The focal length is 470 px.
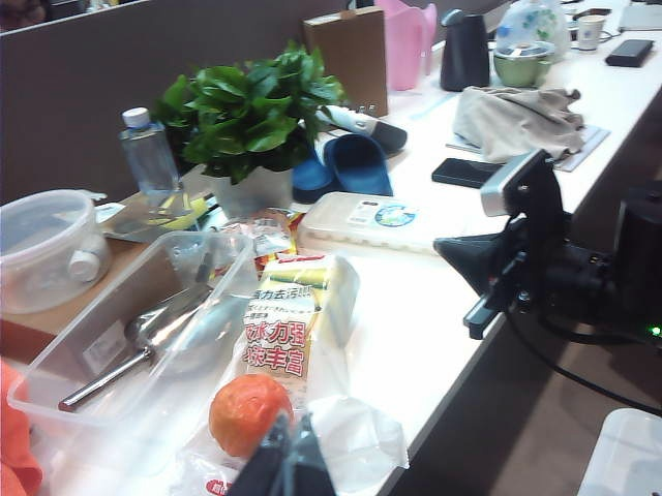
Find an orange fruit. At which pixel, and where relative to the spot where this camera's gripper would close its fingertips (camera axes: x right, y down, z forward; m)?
(248, 412), offset (-0.073, 0.109, 0.325)

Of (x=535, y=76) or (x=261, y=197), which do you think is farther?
(x=535, y=76)

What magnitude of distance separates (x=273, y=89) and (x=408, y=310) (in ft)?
1.172

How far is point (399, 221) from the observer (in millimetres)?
716

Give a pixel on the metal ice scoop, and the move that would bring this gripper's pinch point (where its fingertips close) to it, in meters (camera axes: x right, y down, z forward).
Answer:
(159, 323), offset (-0.206, 0.046, 0.457)

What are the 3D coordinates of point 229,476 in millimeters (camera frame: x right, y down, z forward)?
(-99, 206, 427)

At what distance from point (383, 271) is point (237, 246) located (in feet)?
0.683

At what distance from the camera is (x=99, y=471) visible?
1.544 feet

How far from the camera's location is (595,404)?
1.285 metres

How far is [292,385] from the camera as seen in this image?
508 millimetres

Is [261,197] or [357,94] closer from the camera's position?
[261,197]

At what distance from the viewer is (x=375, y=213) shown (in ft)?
2.444

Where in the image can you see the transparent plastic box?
[122, 417]

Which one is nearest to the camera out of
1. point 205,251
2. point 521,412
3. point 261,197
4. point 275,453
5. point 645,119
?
point 275,453

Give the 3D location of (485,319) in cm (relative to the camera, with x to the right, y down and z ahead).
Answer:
(12.5, 5.9, 39.7)

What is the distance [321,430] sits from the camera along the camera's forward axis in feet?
1.469

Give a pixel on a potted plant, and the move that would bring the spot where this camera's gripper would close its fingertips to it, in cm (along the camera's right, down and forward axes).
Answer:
[253,110], offset (-10.5, -23.6, 52.9)

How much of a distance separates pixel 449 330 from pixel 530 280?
0.185 meters

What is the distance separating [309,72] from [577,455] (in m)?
1.130

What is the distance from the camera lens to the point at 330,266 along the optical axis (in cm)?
55.1

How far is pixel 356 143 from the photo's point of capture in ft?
2.940
